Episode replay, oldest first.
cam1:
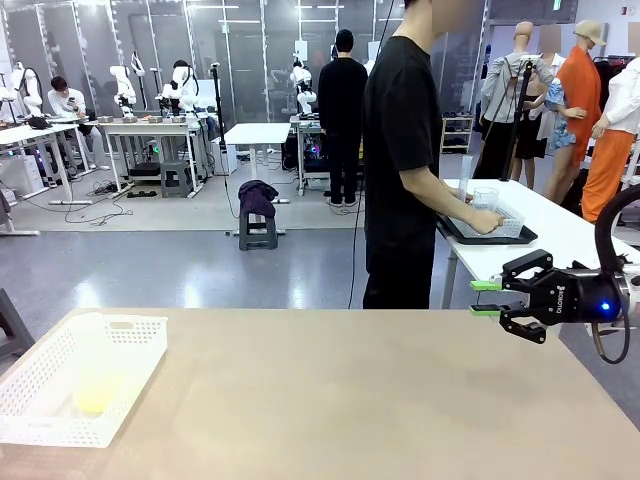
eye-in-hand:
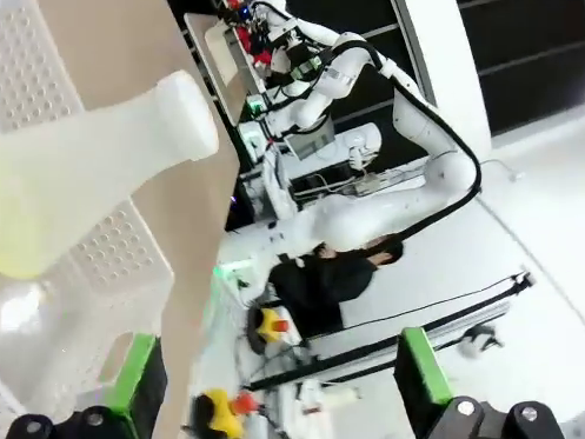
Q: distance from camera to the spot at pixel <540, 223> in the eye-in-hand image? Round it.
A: 12 ft
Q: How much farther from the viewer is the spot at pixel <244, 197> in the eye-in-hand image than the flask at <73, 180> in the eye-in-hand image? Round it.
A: 10 ft
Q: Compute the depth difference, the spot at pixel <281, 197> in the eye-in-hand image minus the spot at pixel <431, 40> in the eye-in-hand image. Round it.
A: -5 ft
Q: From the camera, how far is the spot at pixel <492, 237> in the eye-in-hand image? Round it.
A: 12 ft
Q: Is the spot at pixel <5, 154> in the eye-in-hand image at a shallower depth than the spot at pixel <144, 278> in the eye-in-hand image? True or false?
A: true
